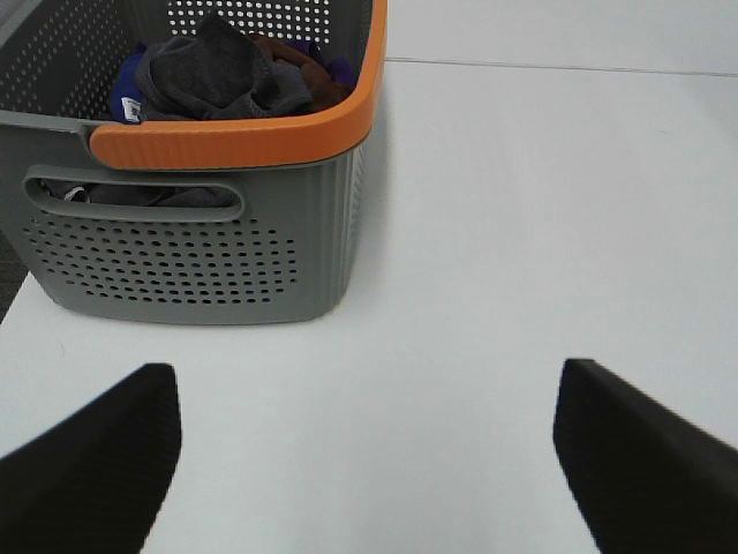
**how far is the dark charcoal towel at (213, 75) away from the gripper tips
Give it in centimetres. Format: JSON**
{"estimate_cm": 40.5}

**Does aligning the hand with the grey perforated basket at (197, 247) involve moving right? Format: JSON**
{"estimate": false}

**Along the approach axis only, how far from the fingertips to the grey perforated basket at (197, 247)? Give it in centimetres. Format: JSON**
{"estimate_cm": 23.1}

